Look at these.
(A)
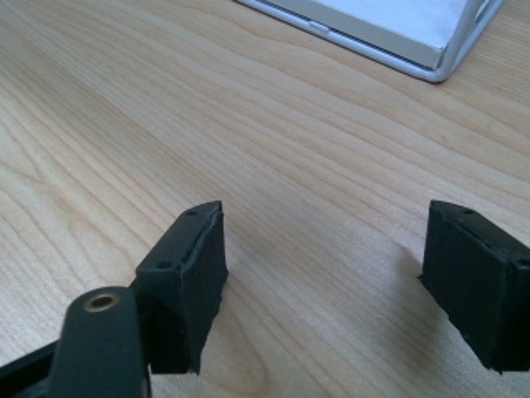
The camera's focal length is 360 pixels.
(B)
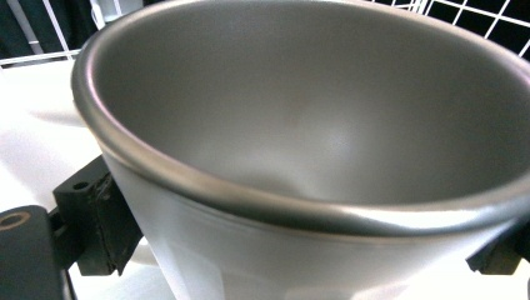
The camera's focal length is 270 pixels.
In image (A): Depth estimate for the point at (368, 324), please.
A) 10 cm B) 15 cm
A
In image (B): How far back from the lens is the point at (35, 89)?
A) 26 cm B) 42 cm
A
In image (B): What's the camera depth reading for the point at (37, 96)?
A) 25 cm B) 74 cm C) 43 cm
A
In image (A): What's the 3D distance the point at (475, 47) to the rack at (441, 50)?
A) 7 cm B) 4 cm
B
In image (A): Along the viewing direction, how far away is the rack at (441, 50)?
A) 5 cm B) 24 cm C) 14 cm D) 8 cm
C
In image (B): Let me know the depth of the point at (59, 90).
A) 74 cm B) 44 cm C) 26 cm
C
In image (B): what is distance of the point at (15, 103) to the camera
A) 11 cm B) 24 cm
B
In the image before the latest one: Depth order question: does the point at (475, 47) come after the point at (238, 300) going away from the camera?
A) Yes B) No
A
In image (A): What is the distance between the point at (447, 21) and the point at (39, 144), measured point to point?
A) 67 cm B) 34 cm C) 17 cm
C
